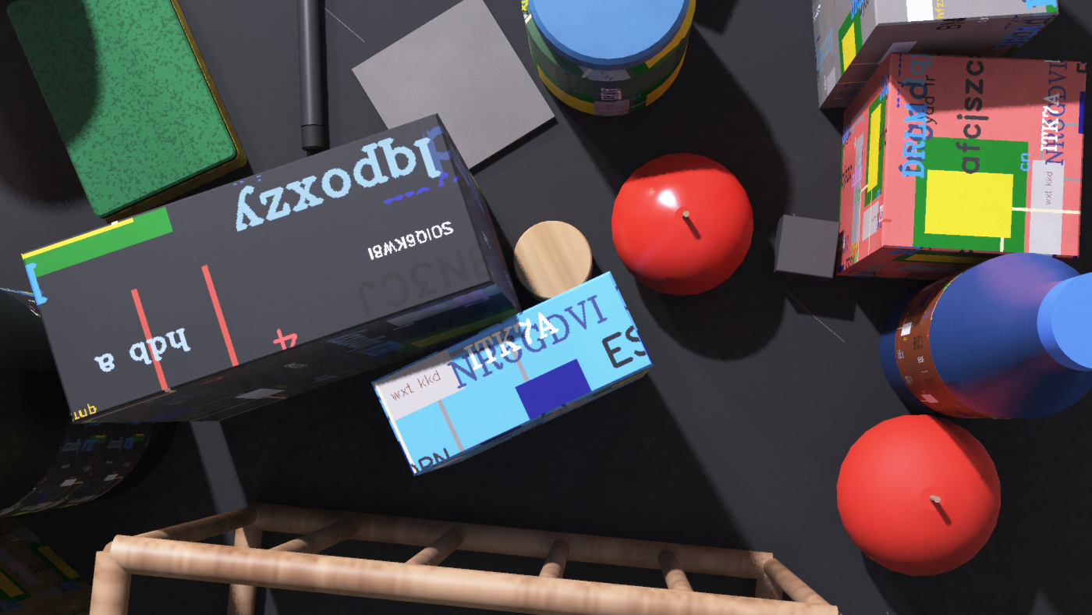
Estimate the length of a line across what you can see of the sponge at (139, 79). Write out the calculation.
Physical size ≈ 7.0 cm
Opposite edges: (53, 117), (200, 53)
Size in pixels = √((200 − 53)² + (117 − 53)²) = 160 px
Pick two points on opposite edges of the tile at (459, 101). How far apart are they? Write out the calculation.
Physical size ≈ 6.7 cm
Opposite edges: (415, 30), (492, 155)
Size in pixels = √((492 − 415)² + (155 − 30)²) = 147 px
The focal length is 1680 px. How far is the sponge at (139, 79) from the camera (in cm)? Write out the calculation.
Depth = focal length × physical size ÷ size in pixels = 1680 × 7.0 ÷ 160 = 73.5 cm
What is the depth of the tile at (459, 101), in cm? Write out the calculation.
Depth = focal length × physical size ÷ size in pixels = 1680 × 6.7 ÷ 147 = 76.6 cm
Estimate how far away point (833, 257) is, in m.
0.72
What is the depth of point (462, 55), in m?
0.76
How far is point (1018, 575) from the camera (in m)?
0.74
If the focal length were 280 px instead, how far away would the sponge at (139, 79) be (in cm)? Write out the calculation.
Depth = focal length × physical size ÷ size in pixels = 280 × 7.0 ÷ 160 = 12.2 cm
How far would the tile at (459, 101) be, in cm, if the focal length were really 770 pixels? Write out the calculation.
Depth = focal length × physical size ÷ size in pixels = 770 × 6.7 ÷ 147 = 35.1 cm
